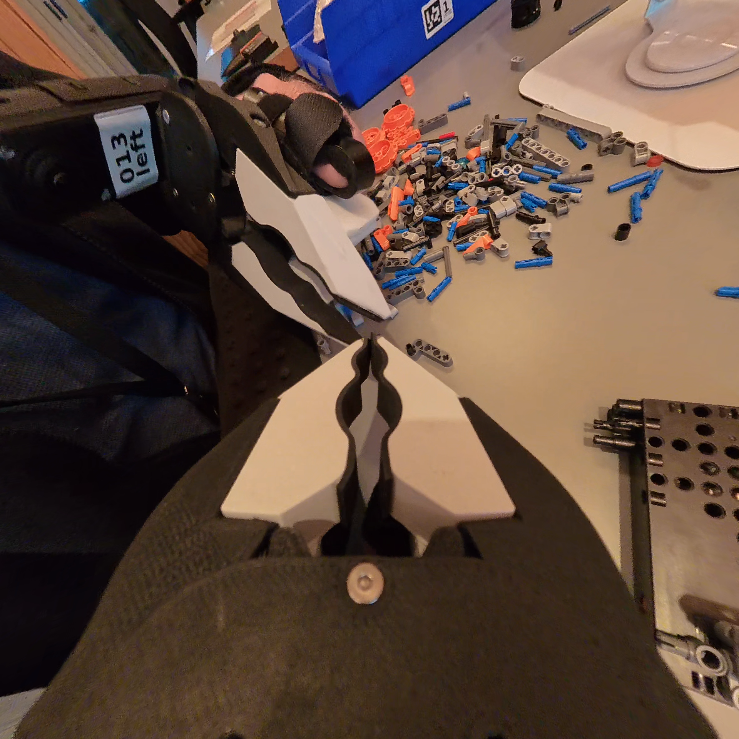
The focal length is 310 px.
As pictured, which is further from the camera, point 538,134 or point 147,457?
point 538,134

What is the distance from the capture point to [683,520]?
123mm

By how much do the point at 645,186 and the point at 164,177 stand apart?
310mm

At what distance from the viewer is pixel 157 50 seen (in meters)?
3.66

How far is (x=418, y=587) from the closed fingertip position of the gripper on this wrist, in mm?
115

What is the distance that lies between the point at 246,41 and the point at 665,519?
3.474 ft

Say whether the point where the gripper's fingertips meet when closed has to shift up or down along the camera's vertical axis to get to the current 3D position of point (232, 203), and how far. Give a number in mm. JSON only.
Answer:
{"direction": "up", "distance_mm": 78}

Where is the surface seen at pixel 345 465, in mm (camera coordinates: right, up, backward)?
(-6, -23, -74)

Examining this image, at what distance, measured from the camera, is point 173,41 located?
1495mm

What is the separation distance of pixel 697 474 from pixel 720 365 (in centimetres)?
7.0

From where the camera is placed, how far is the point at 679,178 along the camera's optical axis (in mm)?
207

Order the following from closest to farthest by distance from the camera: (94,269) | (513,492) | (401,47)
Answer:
(513,492), (94,269), (401,47)

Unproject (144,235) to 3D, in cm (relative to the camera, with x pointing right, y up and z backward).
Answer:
(-22.2, 13.2, -30.7)

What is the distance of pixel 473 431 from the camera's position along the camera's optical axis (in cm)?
8.3

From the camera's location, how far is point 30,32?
47.7cm

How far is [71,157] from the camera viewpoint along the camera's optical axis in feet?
0.45

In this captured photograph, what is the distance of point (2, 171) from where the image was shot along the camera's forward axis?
0.12 metres

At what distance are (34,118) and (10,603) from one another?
0.733 ft

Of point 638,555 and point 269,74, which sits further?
point 269,74

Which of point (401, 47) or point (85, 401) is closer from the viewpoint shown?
point (85, 401)

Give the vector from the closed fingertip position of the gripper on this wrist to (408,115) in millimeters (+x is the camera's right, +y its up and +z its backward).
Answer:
(44, 274, -200)

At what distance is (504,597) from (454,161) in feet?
1.11

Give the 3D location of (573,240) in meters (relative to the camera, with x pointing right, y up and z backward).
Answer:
(0.144, 0.091, -0.219)

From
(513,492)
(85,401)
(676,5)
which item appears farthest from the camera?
(676,5)

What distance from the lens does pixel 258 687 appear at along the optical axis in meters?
0.04

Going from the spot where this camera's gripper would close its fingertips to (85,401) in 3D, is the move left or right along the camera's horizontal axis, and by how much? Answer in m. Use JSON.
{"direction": "left", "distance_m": 0.188}

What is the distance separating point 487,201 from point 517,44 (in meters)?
0.24
